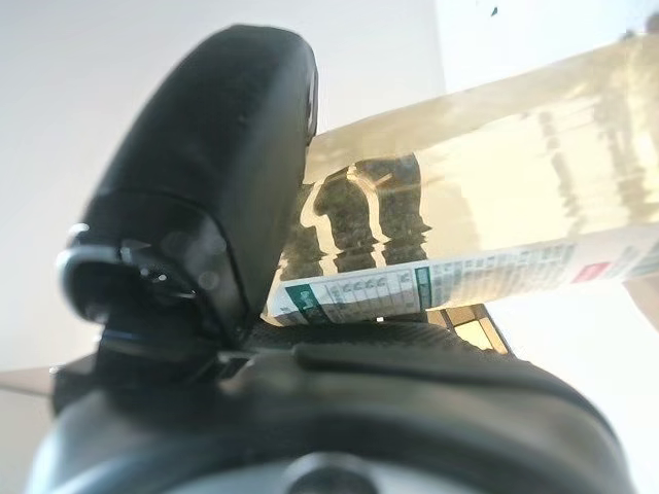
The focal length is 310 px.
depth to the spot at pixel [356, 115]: 0.250 m
